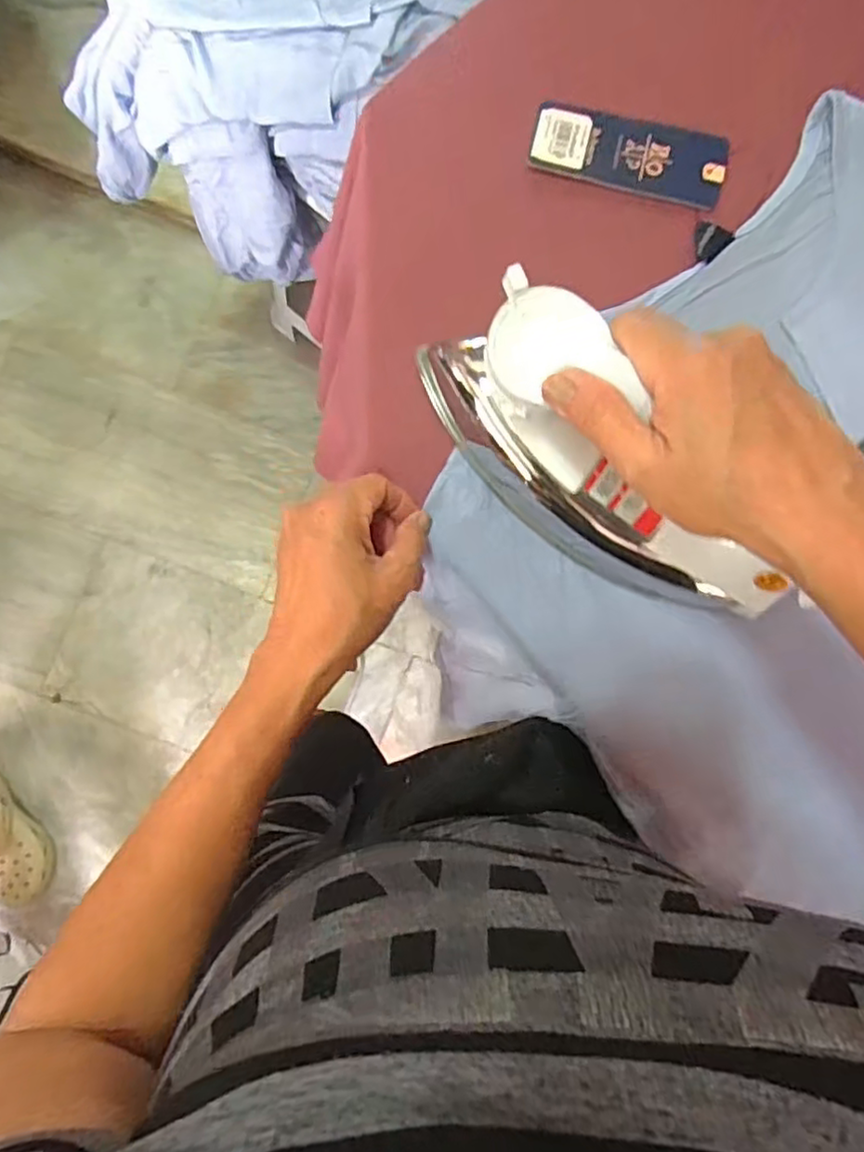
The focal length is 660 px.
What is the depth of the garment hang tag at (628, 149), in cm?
40.3
